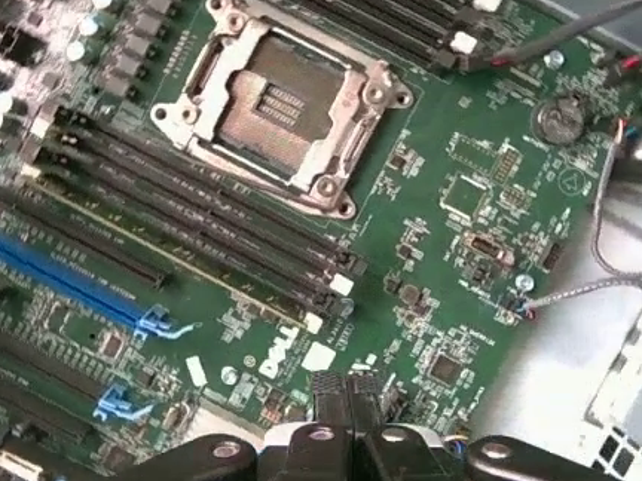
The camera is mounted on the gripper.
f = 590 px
> So how far is point (110, 37) from the motherboard near (461, 220), in millimetres? Just the number.
181
> Let me check the distance from point (428, 336) to the empty processor socket near (274, 115). [millimetres] Just the number.
123
> Depth check: is point (318, 456) in front of the empty processor socket near (274, 115) from the camera's point of view? Answer yes or no.
Yes.
> How long would a straight line from point (318, 456) to point (336, 165) be, in millimetres? Just the number.
175
